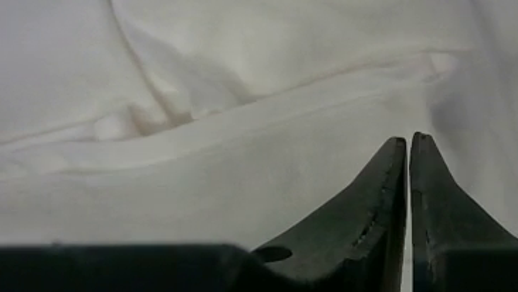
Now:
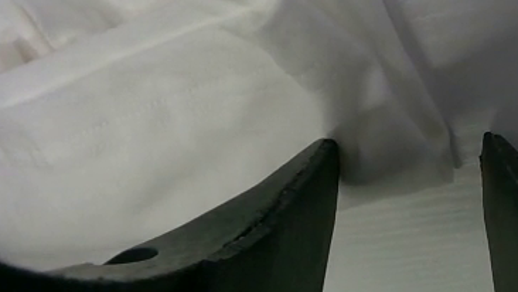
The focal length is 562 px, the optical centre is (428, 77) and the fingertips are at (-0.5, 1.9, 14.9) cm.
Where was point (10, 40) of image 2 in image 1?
[122, 107]
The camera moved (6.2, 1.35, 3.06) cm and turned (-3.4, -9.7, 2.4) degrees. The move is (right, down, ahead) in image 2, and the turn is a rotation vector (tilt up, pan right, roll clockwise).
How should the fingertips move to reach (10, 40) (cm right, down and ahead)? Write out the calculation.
Match in image 1: (122, 107)
Lens distortion: small
Without the rotation = (122, 107) rotated by (3.4, 9.7, -2.4) degrees = (237, 83)
Parallax in x = 237 - 10 = 227 px
Pixels from centre = 237 - 428 = -191 px
Depth = (focal length × move right - pixels from centre × move ahead) / parallax = (562 × 6.2 - (-191) × 3.06) / 227 = (3484.4 - (-584.46)) / 227 = 4068.86 / 227 = 17.9 cm
Right of the camera ≈ -13.5 cm
Down from the camera ≈ -1.2 cm
Offset = (right, down, depth) - fingertips = (-13.5, -1.2, 17.9) - (-0.5, 1.9, 14.9) = (-13.0, -3.1, 3.0) cm
Between the fingers? no
